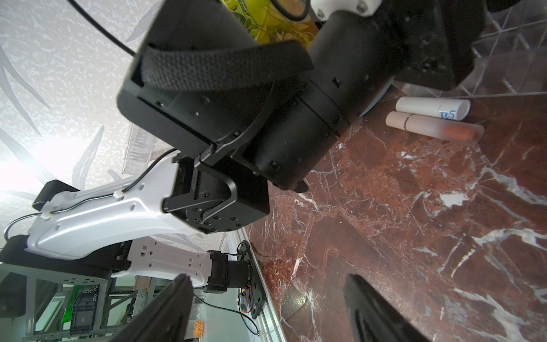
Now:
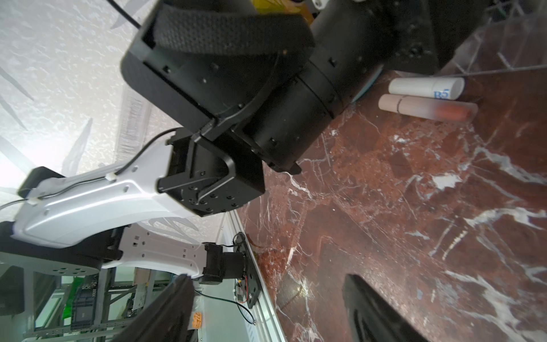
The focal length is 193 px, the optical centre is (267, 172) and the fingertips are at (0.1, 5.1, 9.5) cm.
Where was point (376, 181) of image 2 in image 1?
[383, 196]
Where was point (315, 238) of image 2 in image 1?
[322, 250]
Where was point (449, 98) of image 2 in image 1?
[456, 119]
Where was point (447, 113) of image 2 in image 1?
[453, 133]
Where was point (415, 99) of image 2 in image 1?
[422, 118]
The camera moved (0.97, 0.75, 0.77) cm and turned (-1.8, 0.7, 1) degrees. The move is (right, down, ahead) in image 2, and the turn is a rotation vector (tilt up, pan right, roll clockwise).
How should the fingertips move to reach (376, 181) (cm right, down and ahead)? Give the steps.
Match in image 1: (383, 196)
Lens distortion: small
Corrected for the turn = (383, 196) rotated by (1.8, -0.7, -1) degrees = (380, 188)
Shift in y = 188 − 181 = 7 px, too small to triangulate
Depth by eye ≈ 25.0 cm
Right of the camera = (x − centre x) × depth / focal length = (376 − 267) × 25.0 / 193 = 14.1 cm
Down from the camera = (y − centre y) × depth / focal length = (181 − 172) × 25.0 / 193 = 1.2 cm
Offset = (right, down, depth) − fingertips = (14.1, 1.2, 25.0) − (0.1, 5.1, 9.5) = (14.0, -3.9, 15.5) cm
Between the fingers? no
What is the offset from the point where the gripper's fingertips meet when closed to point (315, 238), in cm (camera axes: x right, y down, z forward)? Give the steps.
Match in image 1: (322, 250)
Lens distortion: small
Corrected for the turn = (322, 250) rotated by (1.8, -0.7, -1) degrees = (320, 242)
Shift in x = 320 − 315 = 5 px, too small to triangulate
Depth by eye ≈ 32.7 cm
Right of the camera ≈ 8.2 cm
Down from the camera ≈ 10.5 cm
Offset = (right, down, depth) − fingertips = (8.2, 10.5, 32.7) − (0.1, 5.1, 9.5) = (8.1, 5.4, 23.2) cm
Between the fingers? no
